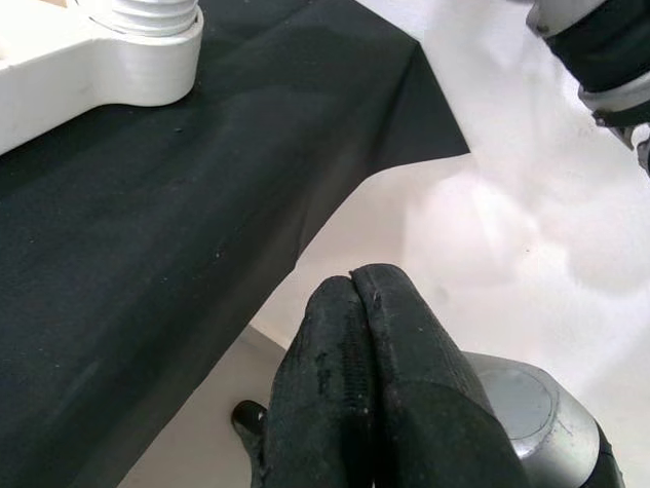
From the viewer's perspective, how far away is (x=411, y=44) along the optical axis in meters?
0.37

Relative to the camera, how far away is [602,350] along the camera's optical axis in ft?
1.67

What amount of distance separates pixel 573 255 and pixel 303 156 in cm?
35.1

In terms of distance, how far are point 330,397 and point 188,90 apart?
0.22 meters

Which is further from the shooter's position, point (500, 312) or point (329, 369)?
point (500, 312)

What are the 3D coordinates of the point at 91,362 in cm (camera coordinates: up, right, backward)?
(-4.3, -8.6, -15.3)

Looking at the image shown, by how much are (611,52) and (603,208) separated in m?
0.24

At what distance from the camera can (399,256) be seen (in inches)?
22.62

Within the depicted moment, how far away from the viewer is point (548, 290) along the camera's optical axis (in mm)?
493

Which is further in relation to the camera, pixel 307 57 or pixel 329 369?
pixel 307 57

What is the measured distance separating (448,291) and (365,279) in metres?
0.52

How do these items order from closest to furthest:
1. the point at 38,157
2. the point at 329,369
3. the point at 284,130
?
the point at 329,369
the point at 38,157
the point at 284,130

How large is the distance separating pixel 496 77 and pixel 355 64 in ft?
0.46

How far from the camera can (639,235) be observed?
39.8 cm

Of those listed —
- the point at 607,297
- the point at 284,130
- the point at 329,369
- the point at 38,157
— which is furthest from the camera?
the point at 607,297

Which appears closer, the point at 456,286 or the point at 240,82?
the point at 240,82

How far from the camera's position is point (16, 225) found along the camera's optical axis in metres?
0.17

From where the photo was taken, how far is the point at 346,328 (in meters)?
0.07

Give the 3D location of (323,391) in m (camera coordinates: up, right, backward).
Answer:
(-0.022, 0.000, -0.061)

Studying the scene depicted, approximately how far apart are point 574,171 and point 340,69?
0.25 meters

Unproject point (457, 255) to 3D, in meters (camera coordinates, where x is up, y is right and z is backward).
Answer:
(-0.015, 0.168, -0.527)

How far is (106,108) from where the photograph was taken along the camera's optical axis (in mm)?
219

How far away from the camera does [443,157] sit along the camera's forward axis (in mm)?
441
